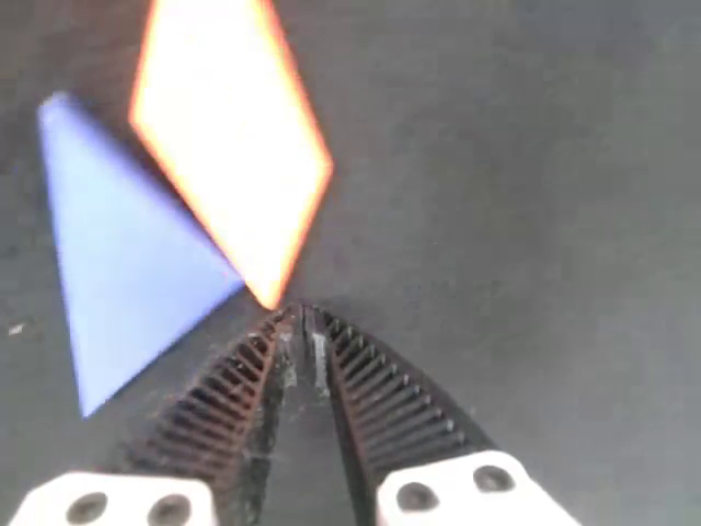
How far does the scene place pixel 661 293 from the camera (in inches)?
6.78

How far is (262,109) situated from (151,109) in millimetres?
21

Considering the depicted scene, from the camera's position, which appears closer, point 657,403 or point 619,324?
point 619,324

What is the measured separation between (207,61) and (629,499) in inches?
9.72

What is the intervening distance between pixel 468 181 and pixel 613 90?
46 millimetres

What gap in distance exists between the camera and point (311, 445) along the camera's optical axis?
5.77 inches

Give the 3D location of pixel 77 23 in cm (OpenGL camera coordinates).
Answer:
(-4.7, 4.1, -8.8)

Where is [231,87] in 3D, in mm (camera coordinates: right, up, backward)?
(-23, 34, -100)

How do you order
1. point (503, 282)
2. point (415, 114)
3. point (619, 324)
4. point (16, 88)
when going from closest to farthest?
1. point (16, 88)
2. point (415, 114)
3. point (503, 282)
4. point (619, 324)

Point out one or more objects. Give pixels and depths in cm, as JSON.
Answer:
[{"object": "purple triangle", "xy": [122, 252], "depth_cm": 10.4}]

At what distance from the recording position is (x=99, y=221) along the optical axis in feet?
0.329

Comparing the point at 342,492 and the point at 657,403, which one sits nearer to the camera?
the point at 342,492

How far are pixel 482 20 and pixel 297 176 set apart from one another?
0.054 metres

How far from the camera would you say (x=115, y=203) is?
3.94 inches

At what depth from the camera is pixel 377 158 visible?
117 millimetres

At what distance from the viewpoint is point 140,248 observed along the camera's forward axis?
0.105 meters

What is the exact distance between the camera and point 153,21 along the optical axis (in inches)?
3.61

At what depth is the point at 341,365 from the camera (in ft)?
0.353
